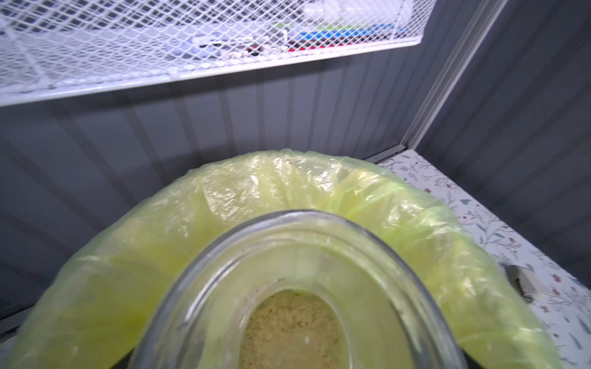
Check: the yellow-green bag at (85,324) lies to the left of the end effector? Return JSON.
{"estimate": true}
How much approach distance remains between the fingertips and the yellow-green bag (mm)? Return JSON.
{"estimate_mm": 5}
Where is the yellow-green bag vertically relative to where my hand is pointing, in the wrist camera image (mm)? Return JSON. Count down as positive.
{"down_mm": 26}
